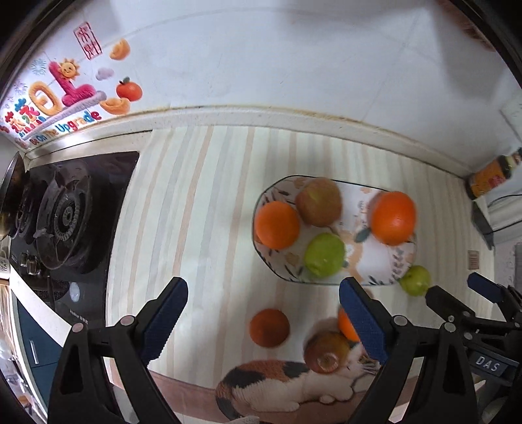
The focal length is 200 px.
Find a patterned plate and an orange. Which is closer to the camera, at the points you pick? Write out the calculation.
Patterned plate: at (374, 262), depth ≈ 28.4 cm
Orange: at (276, 222), depth ≈ 24.2 cm
Comparison: 24.2 < 28.4
Closer: orange
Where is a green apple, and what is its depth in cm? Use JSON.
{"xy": [416, 281], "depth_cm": 24.0}
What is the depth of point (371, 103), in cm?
26.4
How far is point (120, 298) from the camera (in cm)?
26.9
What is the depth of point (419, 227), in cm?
30.9
